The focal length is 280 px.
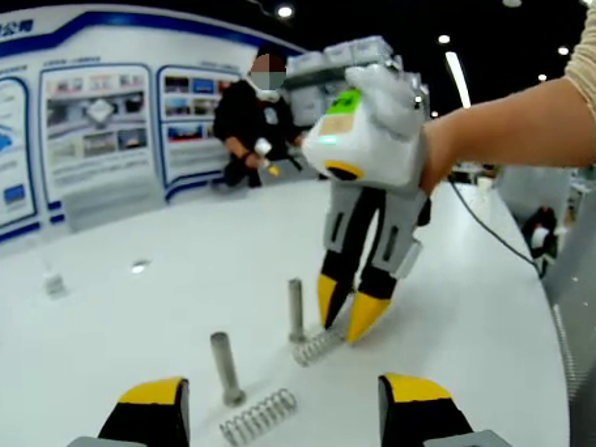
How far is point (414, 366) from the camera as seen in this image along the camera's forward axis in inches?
7.31

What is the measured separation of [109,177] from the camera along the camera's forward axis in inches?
69.22

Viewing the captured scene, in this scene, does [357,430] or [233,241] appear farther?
[233,241]

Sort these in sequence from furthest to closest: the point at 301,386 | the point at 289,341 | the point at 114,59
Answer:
the point at 114,59, the point at 289,341, the point at 301,386

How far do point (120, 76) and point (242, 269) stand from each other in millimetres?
2254

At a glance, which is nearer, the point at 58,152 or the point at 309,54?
the point at 58,152

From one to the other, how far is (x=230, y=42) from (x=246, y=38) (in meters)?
0.256

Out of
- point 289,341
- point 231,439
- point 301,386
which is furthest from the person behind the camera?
point 289,341

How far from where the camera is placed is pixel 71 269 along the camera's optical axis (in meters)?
0.407

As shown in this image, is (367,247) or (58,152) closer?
(367,247)

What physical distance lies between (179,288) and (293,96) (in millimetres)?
3158

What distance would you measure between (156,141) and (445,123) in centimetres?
234.3

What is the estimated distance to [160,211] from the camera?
0.985m

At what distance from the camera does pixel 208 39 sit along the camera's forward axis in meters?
2.273

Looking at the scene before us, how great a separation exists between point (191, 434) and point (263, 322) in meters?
0.142

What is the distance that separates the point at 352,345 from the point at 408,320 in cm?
7.0

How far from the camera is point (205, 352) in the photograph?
215 mm

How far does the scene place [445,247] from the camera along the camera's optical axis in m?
0.446

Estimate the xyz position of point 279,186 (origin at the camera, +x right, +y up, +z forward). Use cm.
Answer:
(-9.5, 19.1, 141.0)

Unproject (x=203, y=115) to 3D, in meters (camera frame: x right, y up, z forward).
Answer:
(-0.876, 1.044, 2.393)

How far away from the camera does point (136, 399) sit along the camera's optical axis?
6.9 centimetres

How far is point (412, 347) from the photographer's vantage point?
21.1 centimetres

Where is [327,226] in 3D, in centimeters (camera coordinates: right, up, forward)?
(2.6, -0.3, 24.0)
